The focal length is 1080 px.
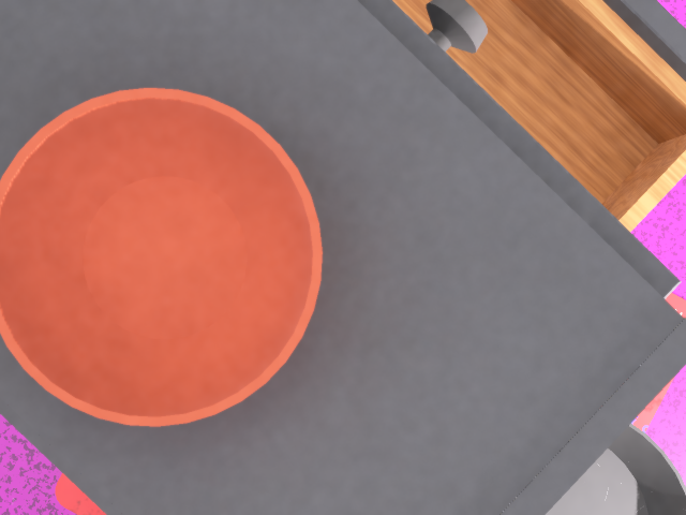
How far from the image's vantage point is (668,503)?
0.902m

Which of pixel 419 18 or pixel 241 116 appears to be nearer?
pixel 241 116

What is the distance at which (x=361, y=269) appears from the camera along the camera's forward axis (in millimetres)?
376

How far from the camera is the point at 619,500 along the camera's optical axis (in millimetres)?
922

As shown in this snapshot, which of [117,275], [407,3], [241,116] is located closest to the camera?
[241,116]

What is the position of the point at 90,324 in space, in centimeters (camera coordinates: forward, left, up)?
(36.5, 8.5, -2.3)

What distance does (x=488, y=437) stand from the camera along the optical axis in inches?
14.84

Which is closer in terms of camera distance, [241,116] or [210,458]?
[241,116]

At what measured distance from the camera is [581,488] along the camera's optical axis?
92.1 centimetres

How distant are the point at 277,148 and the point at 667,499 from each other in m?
0.674

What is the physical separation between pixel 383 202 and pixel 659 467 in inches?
23.80

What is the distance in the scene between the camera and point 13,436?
0.911 m

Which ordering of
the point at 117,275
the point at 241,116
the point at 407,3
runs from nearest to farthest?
the point at 241,116
the point at 117,275
the point at 407,3

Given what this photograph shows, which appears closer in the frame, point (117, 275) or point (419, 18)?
point (117, 275)

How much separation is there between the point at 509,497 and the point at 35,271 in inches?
7.05

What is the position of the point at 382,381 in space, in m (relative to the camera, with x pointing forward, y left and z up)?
(0.376, -0.014, -0.043)

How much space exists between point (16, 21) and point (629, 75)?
310mm

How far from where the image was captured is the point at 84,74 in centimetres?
37.3

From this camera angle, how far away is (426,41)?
1.283ft

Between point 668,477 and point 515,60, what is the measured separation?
453 millimetres

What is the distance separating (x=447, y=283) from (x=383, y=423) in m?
0.053

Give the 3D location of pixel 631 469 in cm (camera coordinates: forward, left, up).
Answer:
(92.0, -24.6, -18.1)

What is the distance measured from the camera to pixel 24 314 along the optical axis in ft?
1.143
